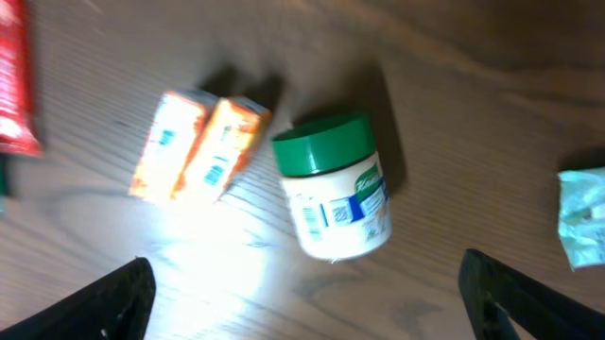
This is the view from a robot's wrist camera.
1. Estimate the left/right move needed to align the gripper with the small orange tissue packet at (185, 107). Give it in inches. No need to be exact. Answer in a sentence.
The TCP must translate sideways to align with the small orange tissue packet at (185, 107), by 3 inches to the left.
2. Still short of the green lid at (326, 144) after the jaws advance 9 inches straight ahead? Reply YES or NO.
NO
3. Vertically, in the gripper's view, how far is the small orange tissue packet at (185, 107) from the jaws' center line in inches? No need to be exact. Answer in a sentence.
The gripper's vertical error to the small orange tissue packet at (185, 107), expressed in its own frame, is 1 inch up.
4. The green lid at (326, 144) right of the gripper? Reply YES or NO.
YES
